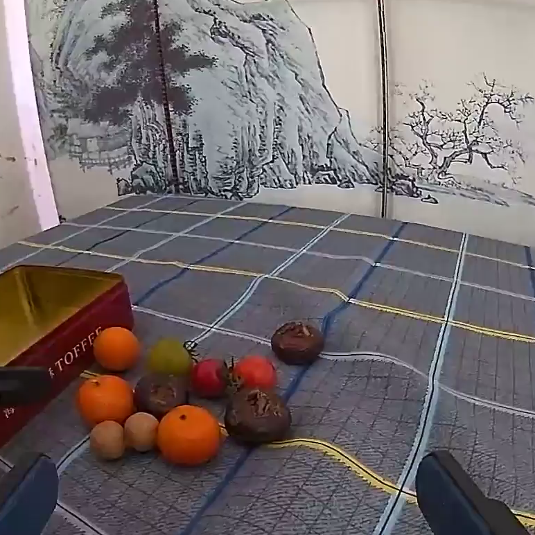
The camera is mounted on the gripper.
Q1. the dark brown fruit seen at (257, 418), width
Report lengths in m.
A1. roughly 0.041 metres

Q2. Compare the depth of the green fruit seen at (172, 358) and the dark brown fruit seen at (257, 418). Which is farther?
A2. the green fruit

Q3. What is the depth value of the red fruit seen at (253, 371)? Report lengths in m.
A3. roughly 0.299 metres

